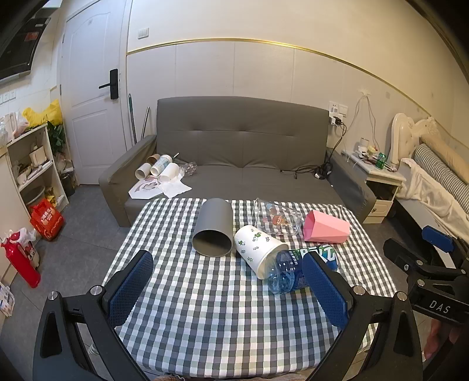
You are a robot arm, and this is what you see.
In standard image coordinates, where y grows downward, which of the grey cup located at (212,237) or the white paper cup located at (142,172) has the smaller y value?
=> the white paper cup
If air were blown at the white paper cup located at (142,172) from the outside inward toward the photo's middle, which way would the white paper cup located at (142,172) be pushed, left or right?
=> right
